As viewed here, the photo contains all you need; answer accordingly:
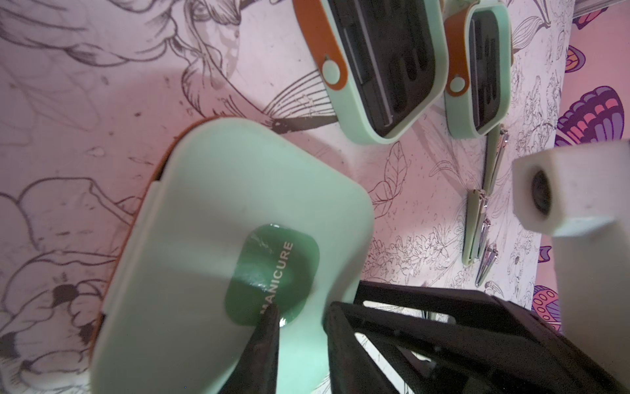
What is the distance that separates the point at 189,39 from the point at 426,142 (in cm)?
19.0

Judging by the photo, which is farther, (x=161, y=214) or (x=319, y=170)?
(x=319, y=170)

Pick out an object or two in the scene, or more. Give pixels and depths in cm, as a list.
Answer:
- closed case [221, 238]: 7.9 cm

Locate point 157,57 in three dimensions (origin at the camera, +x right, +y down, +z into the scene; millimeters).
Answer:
(-57, -50, 86)

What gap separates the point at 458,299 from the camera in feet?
0.397

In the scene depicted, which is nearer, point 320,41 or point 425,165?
point 320,41

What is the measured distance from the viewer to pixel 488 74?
0.719ft

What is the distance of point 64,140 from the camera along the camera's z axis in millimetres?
74

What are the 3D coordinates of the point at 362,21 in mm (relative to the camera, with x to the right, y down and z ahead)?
(33, -89, 122)

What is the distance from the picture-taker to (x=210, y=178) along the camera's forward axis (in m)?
0.075

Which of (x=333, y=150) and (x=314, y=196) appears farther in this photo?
(x=333, y=150)

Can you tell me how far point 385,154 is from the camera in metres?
0.167

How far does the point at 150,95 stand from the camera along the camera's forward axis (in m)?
0.086

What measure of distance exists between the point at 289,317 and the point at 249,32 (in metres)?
0.126

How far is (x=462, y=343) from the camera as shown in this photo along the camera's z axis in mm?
86

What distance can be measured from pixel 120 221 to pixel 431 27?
21.5cm

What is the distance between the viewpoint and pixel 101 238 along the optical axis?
8.3cm

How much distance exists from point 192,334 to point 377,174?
14.1 centimetres
